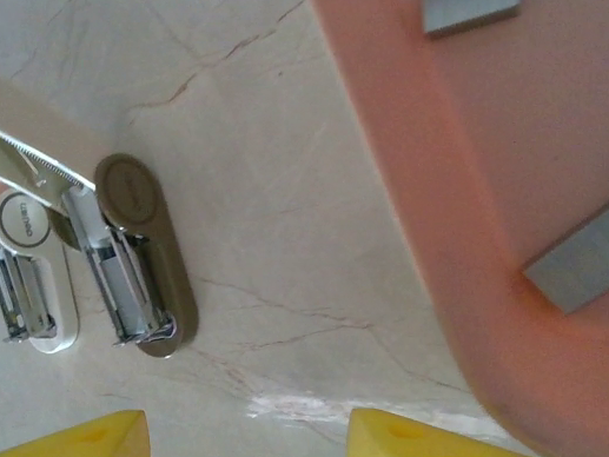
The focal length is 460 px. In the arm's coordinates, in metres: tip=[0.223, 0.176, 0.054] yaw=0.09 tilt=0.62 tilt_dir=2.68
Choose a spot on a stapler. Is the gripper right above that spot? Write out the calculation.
Stapler: at (104, 201)
Spot straight below the gripper: (328, 362)
Gap right in the image ~ -0.057 m
Gap up in the image ~ 0.046 m
Image right, in the arm's axes = (cos(yaw), sin(yaw)) = (cos(0.09), sin(0.09)) = (0.996, 0.090)
Image up, in the arm's axes = (-sin(yaw), cos(yaw)) = (-0.090, 0.996)
Move = gap right * image right + gap up * image up = -0.057 * (0.996, 0.090) + 0.046 * (-0.090, 0.996) = (-0.061, 0.041) m
Target = tip + move = (0.223, 0.176) + (-0.061, 0.041) = (0.162, 0.217) m
Length of the move = sqrt((-0.061)**2 + 0.041**2) = 0.073 m
Lined up (within 0.02 m)? 0.073 >= 0.02, so no
